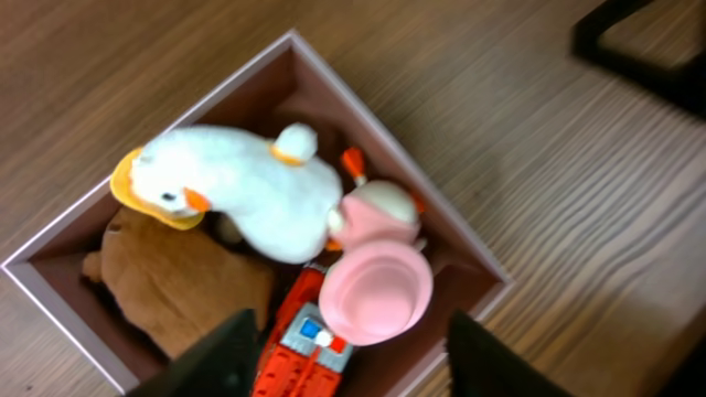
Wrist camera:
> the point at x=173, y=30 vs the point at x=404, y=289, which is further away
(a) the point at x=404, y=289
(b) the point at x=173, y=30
b
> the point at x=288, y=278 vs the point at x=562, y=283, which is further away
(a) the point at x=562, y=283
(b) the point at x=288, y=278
a
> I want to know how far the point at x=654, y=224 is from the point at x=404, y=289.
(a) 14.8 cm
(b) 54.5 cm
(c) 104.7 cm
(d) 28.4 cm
d
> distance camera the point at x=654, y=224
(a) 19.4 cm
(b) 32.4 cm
b
